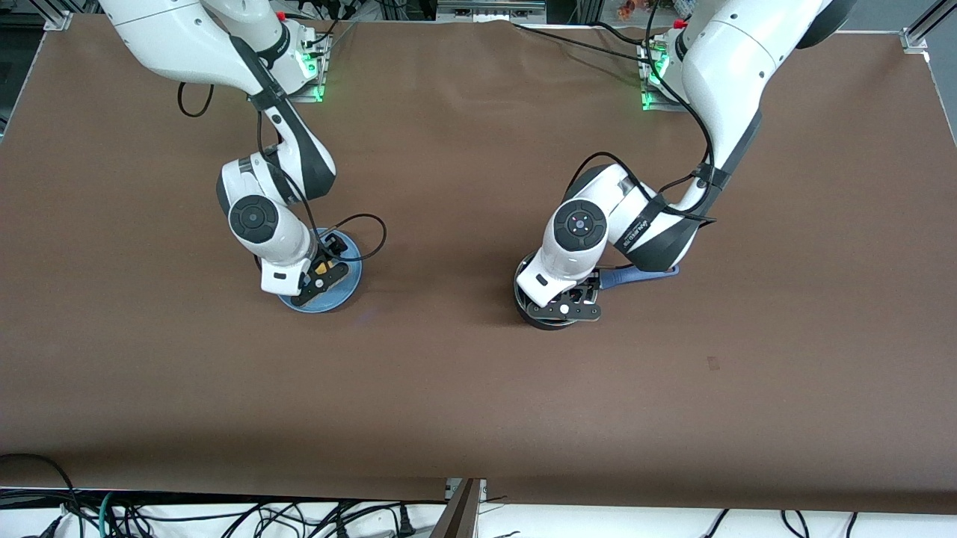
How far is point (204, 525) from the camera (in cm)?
94.8
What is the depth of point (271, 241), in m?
0.720
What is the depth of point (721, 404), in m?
1.013
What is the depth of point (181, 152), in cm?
120.7
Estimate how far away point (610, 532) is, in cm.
94.2
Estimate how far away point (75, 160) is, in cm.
120.2
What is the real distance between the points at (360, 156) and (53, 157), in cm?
76.1
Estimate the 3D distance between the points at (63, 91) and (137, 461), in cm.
97.5
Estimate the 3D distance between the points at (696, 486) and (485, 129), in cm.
91.3
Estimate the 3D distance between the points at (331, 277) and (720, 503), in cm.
86.5
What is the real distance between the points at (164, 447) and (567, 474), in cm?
81.0
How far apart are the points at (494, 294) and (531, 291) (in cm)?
32.1
